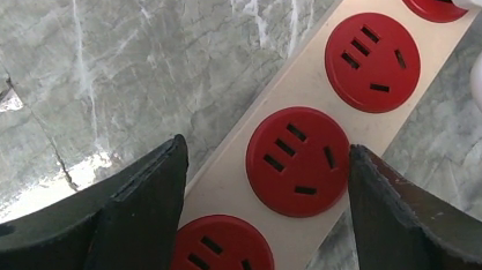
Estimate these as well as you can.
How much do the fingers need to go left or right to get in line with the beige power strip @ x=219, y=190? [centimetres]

1.5 to the left

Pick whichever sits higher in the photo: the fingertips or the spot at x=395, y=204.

the fingertips

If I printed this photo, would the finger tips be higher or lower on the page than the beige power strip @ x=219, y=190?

higher

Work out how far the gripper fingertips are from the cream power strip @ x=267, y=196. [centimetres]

1.4

